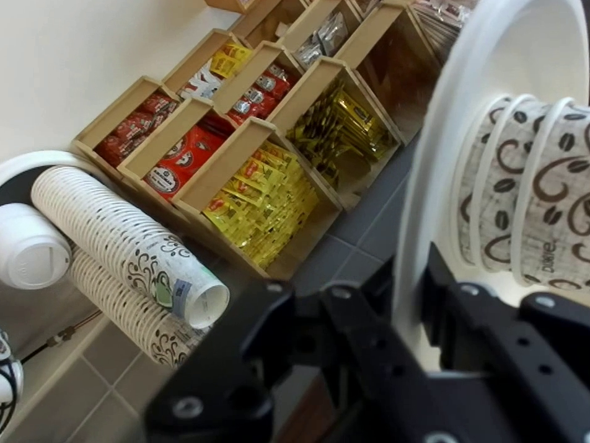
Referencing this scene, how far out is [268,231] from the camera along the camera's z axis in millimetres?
651

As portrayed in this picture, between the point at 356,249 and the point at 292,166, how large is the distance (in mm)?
172

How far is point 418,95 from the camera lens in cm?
83.2

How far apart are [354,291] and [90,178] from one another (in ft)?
2.18

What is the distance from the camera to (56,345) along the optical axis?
76.5 cm

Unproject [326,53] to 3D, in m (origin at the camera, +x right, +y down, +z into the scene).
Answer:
(0.059, -0.313, 0.849)

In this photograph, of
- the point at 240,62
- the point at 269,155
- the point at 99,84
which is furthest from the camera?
the point at 240,62

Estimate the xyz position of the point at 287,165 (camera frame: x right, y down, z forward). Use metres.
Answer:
(-0.010, -0.079, 0.643)

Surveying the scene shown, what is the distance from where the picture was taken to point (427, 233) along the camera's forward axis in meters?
0.13

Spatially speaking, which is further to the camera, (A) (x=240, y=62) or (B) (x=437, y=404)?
(A) (x=240, y=62)

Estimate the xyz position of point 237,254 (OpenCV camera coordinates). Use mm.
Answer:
(-77, 44, 625)

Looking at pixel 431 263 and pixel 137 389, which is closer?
pixel 431 263

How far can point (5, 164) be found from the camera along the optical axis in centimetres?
67.1

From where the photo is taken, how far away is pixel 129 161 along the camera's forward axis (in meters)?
0.68

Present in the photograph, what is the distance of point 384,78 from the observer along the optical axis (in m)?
0.82

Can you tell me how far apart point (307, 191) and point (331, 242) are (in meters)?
0.10

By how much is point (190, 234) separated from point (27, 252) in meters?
0.22

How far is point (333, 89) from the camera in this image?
679mm

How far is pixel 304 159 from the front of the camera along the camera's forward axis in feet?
2.16

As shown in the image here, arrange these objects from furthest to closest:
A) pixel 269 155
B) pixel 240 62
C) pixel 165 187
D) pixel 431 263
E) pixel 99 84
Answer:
pixel 240 62
pixel 99 84
pixel 165 187
pixel 269 155
pixel 431 263

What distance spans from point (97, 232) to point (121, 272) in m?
0.07

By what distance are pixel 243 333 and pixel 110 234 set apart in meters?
0.54
